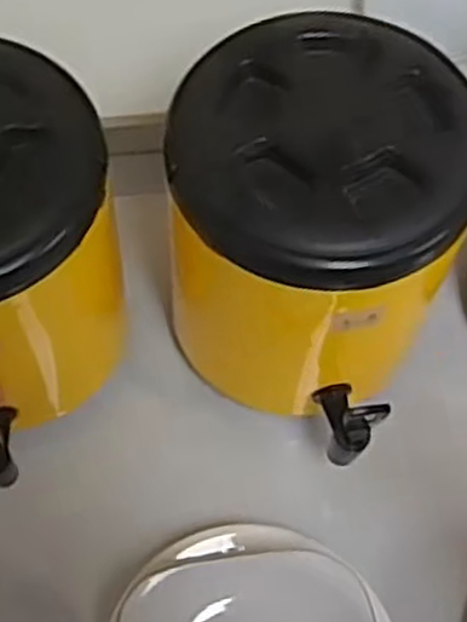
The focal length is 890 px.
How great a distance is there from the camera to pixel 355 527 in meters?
0.822

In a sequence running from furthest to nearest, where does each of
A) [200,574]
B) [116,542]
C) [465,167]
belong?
[116,542]
[200,574]
[465,167]

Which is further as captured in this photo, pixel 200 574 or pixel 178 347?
pixel 178 347

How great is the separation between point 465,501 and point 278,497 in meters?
0.168

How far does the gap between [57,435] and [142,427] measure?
80mm

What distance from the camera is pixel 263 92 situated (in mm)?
618

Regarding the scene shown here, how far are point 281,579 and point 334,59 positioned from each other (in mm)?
384

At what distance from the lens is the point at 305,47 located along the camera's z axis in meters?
0.630

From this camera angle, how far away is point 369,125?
61.6 centimetres

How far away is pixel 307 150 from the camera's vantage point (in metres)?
0.606

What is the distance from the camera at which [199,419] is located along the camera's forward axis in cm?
83.0

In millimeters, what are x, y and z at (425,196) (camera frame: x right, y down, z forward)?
(122, -73, 590)

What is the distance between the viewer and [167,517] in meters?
0.824

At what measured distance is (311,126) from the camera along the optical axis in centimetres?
61.1

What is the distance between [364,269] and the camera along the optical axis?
60.0cm

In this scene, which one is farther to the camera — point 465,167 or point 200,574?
point 200,574

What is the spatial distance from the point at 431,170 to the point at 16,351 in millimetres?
379

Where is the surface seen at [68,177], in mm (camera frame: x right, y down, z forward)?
(-110, -88, 593)

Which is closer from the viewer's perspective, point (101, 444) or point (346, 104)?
point (346, 104)

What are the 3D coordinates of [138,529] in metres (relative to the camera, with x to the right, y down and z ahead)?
(-0.088, 0.203, 0.809)

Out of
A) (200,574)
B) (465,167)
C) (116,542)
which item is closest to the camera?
(465,167)

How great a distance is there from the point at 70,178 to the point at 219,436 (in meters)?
0.329

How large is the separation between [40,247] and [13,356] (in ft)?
0.680
